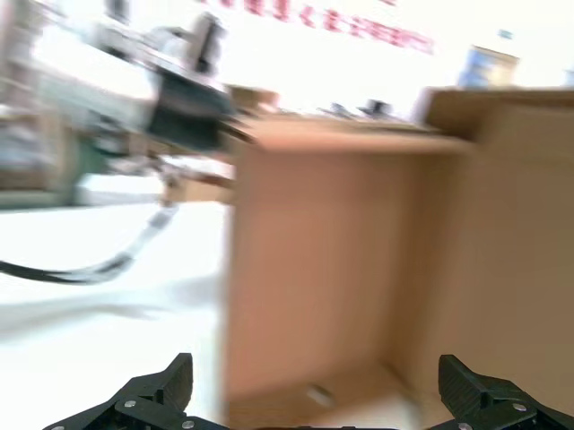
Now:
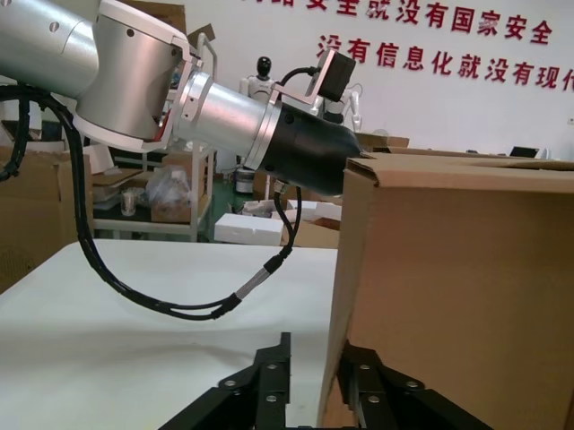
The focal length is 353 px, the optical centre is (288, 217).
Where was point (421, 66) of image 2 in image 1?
[287, 16]
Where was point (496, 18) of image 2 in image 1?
out of view
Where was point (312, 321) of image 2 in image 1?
[201, 269]
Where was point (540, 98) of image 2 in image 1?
[389, 55]
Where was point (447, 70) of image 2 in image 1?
[311, 22]
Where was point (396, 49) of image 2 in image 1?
out of view
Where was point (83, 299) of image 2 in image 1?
out of view
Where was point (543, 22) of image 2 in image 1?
out of view
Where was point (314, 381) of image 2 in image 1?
[208, 317]
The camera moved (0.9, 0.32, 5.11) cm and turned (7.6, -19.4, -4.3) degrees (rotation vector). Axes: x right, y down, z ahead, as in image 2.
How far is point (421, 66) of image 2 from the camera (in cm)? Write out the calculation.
Match in image 1: (287, 16)
Lens distortion: small
With the camera's turn undone = (287, 16) rotated by (-7.6, 19.4, 4.3) degrees = (421, 69)
Parallax in y = 69 - 66 = 3 px, too small to triangulate
Estimated depth ≈ 394.6 cm
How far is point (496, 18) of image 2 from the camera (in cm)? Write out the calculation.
Match in image 1: out of view, so can't triangulate
Estimated depth ≈ 385.2 cm
